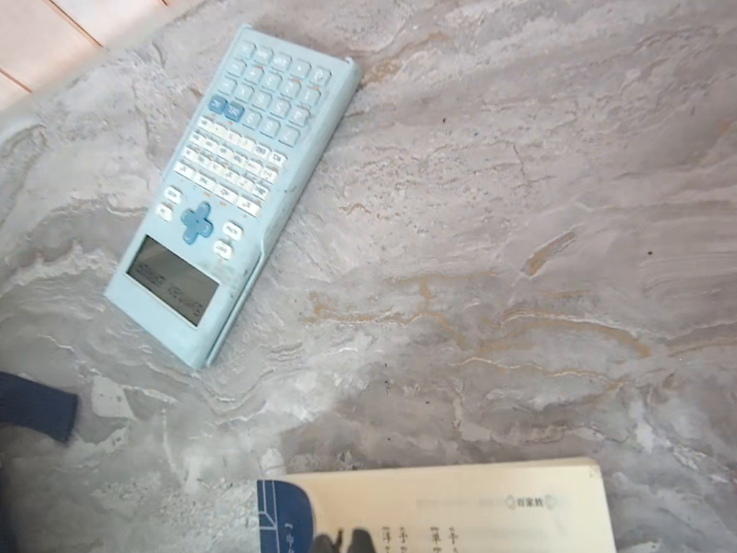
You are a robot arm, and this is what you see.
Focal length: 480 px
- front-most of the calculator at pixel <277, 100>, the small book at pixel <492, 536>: the small book
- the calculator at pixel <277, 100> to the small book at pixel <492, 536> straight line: 20.6 centimeters
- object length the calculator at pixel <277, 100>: 15.9 centimeters
